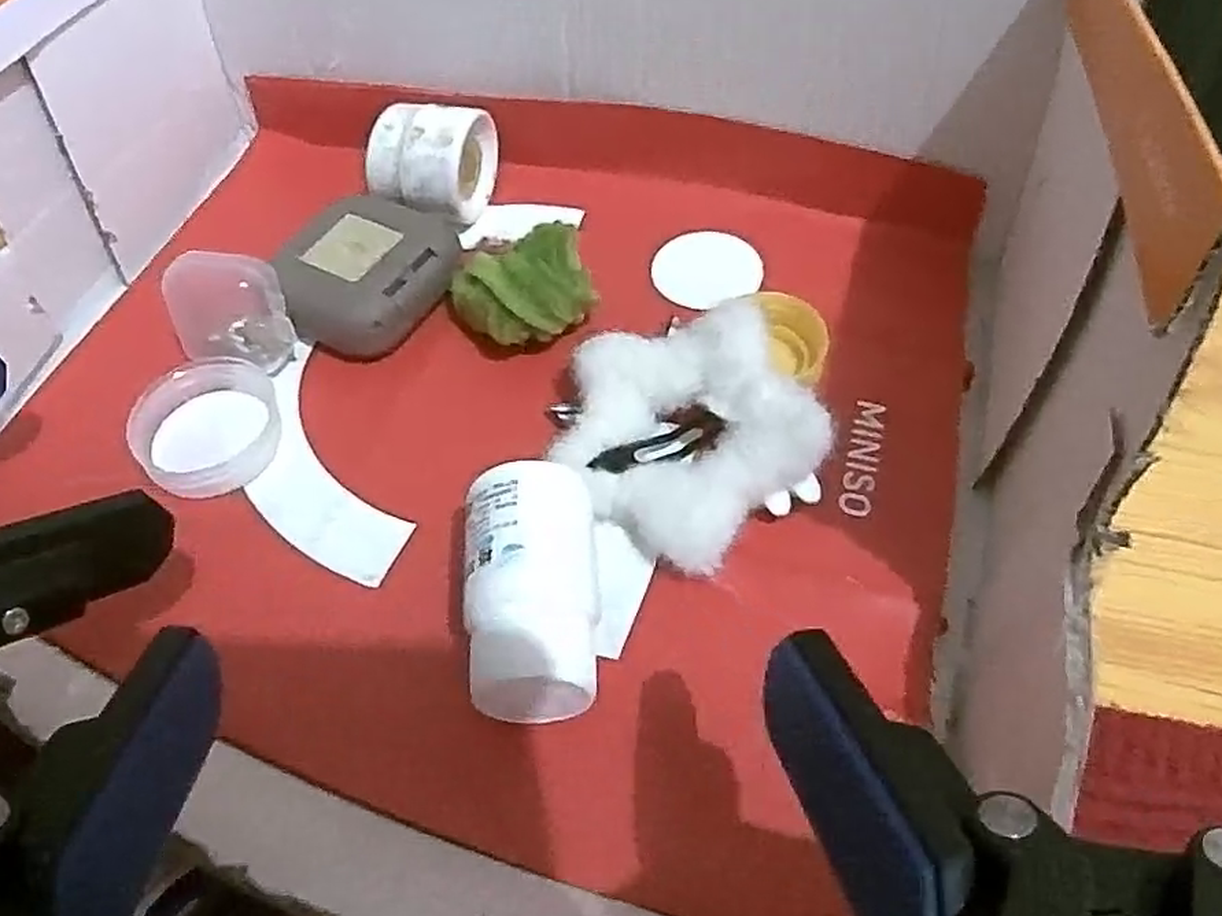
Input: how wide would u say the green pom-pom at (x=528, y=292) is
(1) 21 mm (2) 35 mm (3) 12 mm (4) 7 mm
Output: (2) 35 mm
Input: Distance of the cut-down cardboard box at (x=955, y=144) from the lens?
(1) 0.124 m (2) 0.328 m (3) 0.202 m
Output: (3) 0.202 m
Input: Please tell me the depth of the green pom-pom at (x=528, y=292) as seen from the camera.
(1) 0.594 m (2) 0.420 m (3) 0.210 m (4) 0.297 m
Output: (3) 0.210 m
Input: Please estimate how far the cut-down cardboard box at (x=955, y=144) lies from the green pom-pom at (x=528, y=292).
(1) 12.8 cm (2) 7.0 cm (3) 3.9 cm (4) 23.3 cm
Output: (1) 12.8 cm
